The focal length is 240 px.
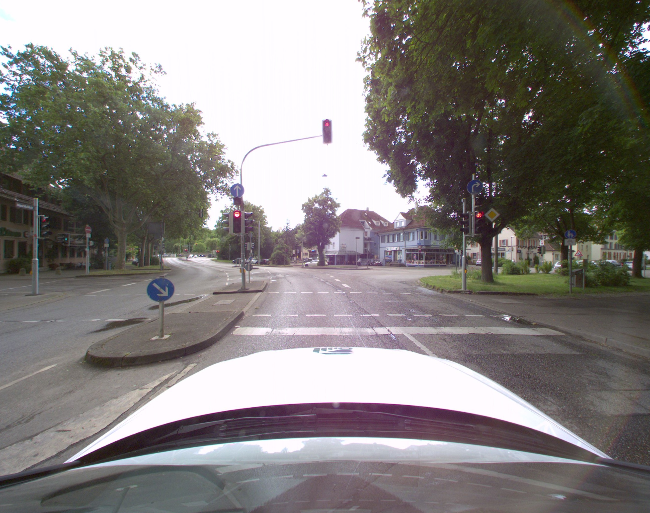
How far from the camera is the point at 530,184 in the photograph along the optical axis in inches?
425

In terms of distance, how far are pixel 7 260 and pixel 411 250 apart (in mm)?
49974

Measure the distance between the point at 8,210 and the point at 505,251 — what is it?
236 ft

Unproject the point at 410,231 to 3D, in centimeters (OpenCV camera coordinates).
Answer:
(1538, -446, 4623)

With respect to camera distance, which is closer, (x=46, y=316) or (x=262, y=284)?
(x=46, y=316)

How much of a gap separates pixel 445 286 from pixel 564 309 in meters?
4.47

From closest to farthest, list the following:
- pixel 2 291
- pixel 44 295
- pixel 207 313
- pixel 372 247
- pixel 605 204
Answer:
1. pixel 207 313
2. pixel 44 295
3. pixel 2 291
4. pixel 605 204
5. pixel 372 247

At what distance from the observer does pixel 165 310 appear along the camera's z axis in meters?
7.32

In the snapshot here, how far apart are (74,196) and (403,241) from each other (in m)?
46.9

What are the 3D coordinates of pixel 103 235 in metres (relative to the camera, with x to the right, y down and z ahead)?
(-25.56, -2.24, 27.54)

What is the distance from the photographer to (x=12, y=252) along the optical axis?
21883 mm

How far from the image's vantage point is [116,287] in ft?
43.5

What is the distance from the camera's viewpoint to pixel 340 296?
9285 millimetres

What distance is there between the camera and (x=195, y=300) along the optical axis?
8.73 meters

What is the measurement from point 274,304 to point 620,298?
13714 millimetres

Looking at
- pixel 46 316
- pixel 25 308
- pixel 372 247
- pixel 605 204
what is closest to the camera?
pixel 46 316

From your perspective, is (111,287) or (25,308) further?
(111,287)

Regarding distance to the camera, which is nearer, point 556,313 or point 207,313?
point 207,313

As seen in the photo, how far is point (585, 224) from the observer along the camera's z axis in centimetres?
2283

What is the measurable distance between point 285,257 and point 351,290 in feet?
102

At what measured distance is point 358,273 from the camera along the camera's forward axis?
24.1 m

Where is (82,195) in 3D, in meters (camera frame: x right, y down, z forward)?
(-23.96, -5.72, 23.54)

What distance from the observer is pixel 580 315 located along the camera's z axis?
6362 millimetres
